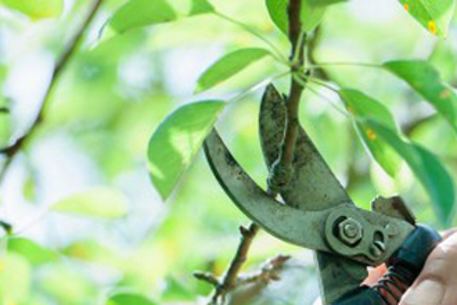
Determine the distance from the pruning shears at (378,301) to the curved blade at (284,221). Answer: 49 mm.
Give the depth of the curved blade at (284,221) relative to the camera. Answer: 648 mm.
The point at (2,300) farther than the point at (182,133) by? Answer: 105 mm.
